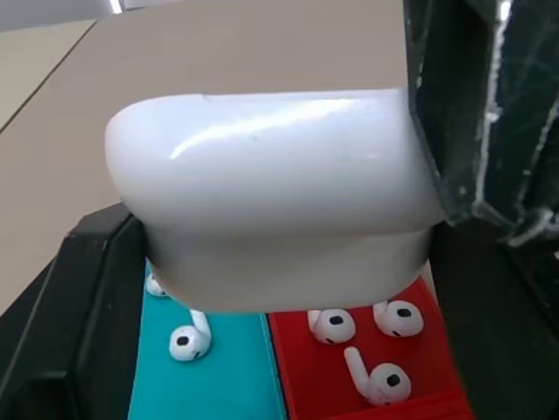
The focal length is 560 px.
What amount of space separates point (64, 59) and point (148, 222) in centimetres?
56.7

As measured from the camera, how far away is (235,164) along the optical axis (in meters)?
0.074

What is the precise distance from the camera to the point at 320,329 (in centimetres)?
22.9

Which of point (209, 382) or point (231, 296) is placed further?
point (209, 382)

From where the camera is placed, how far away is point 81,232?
79 millimetres

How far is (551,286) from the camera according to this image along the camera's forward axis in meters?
0.069

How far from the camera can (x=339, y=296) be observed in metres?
0.095

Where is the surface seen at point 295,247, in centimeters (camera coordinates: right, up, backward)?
(0.2, -0.6, -8.7)

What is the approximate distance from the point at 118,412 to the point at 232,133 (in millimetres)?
40

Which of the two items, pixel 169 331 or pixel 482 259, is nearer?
pixel 482 259

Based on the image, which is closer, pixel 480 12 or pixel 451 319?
pixel 480 12

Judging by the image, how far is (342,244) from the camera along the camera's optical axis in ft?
0.285

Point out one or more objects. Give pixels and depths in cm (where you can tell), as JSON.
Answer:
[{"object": "white case", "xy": [275, 194], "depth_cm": 7.5}, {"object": "teal tray", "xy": [211, 407]}, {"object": "earbuds", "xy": [390, 383], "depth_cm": 21.0}]

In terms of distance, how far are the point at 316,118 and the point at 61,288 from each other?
3.9 cm

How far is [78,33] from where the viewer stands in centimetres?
65.3

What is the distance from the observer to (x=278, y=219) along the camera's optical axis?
78 millimetres

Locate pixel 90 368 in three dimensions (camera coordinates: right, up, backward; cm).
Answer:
(-2.1, -1.8, -6.1)
